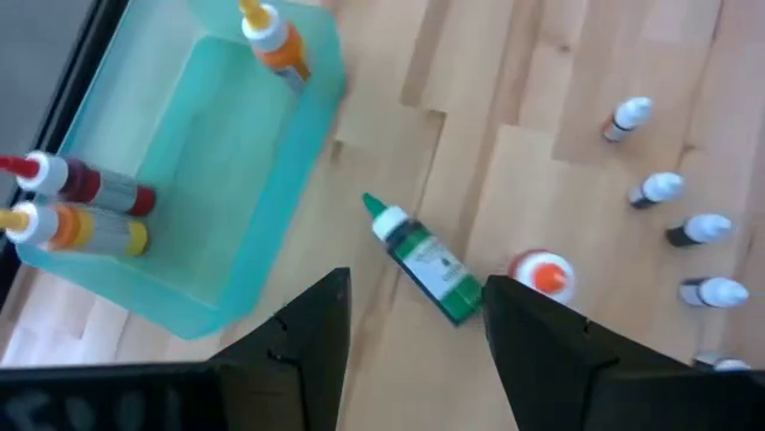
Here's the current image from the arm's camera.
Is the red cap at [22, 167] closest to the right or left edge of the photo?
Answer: left
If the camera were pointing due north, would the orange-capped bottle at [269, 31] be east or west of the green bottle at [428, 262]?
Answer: west
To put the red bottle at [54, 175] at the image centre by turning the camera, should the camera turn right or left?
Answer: left
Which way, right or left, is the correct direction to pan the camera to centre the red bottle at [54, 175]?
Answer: left
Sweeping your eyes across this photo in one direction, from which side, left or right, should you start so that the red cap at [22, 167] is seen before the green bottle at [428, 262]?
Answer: left
